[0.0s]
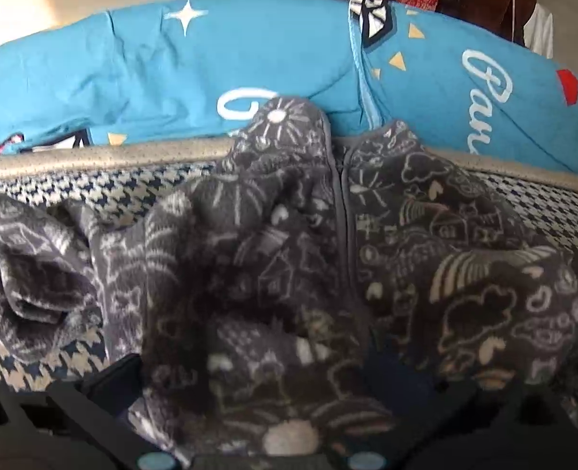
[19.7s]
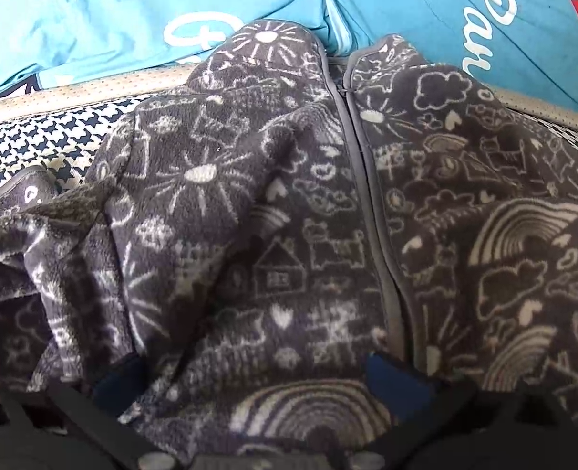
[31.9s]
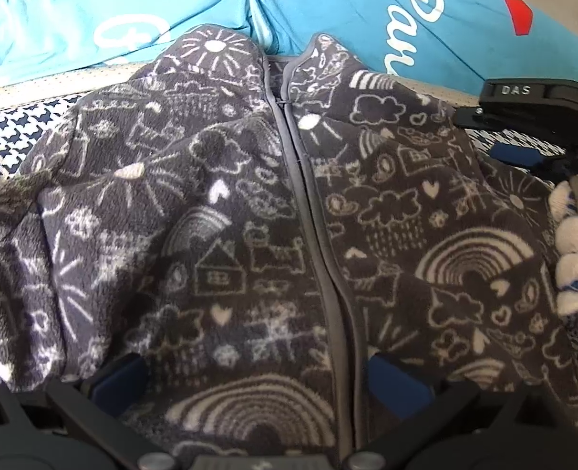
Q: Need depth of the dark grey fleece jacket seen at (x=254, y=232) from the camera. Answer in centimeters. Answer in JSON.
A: {"answer_cm": 18.9}
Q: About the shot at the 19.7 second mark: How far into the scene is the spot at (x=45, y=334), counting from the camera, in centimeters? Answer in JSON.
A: {"answer_cm": 13.4}
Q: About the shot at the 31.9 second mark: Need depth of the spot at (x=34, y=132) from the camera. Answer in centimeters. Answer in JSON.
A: {"answer_cm": 23.4}
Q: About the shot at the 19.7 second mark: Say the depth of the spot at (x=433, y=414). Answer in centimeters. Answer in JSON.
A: {"answer_cm": 6.9}
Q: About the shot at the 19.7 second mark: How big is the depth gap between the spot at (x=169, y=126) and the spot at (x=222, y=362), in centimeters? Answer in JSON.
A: {"answer_cm": 4.3}
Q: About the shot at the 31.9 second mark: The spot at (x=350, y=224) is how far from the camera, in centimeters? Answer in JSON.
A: {"answer_cm": 20.8}
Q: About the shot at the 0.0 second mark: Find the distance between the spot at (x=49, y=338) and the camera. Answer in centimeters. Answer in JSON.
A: {"answer_cm": 17.3}
